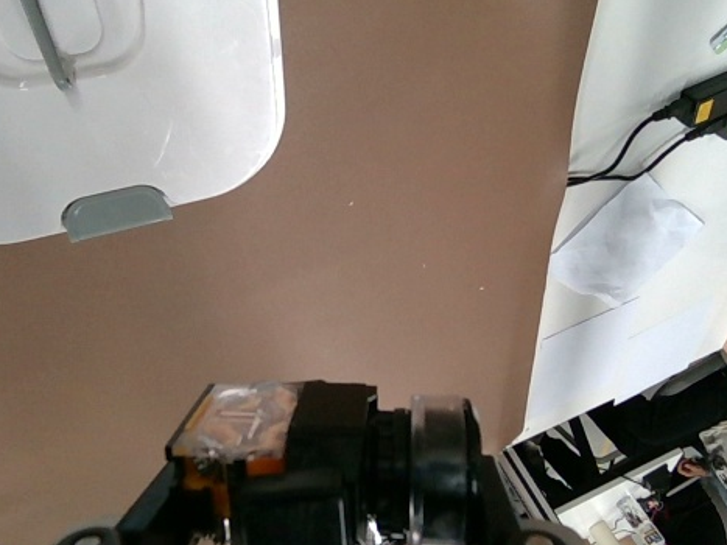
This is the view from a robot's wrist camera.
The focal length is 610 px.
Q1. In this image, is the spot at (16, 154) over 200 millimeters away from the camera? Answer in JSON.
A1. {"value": true}

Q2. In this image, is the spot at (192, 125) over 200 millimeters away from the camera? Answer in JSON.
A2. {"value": true}

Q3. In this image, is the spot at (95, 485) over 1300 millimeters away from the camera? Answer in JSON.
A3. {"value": false}

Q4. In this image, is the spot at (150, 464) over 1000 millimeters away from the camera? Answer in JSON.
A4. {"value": false}

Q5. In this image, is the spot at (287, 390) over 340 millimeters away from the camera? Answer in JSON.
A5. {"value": false}

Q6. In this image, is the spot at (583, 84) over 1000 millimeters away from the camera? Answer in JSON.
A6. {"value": false}

